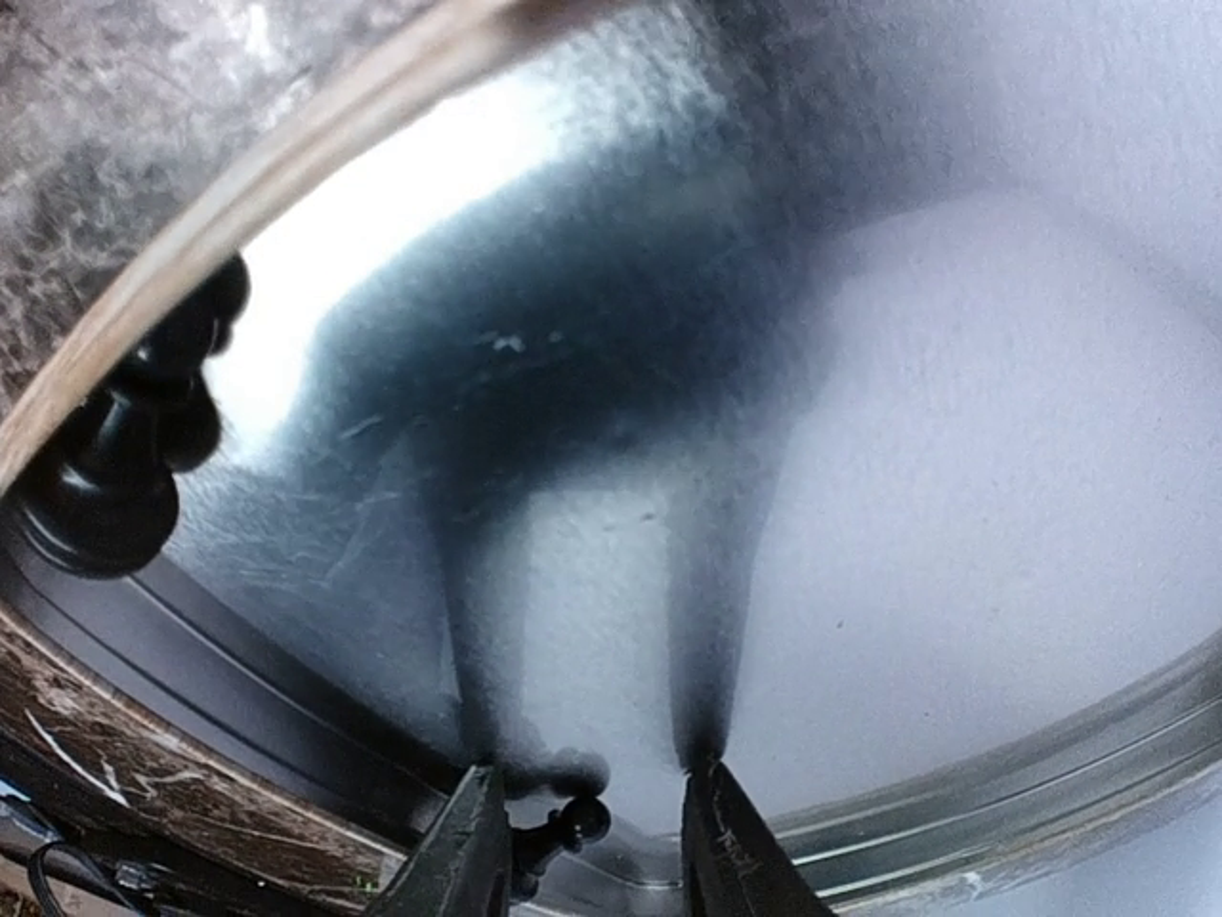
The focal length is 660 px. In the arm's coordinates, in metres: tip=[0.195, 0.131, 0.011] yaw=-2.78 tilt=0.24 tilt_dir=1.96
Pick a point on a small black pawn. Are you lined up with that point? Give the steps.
Small black pawn: at (583, 822)
Going straight down, the gripper lands at: (595, 771)
Offset right in the image: about -0.002 m
Offset up in the image: about -0.009 m
Image right, in the arm's axes = (cos(yaw), sin(yaw)) = (cos(-2.78), sin(-2.78)) = (-0.935, -0.354)
Image up, in the arm's axes = (-sin(yaw), cos(yaw)) = (0.354, -0.935)
Move = offset right * image right + offset up * image up = -0.002 * (-0.935, -0.354) + (-0.009) * (0.354, -0.935) = (-0.001, 0.009) m
Target = tip + move = (0.195, 0.131) + (-0.001, 0.009) = (0.194, 0.140) m
Length of the move = sqrt((-0.001)^2 + 0.009^2) = 0.009 m
Lined up (within 0.02 m)? 0.009 < 0.02, so yes
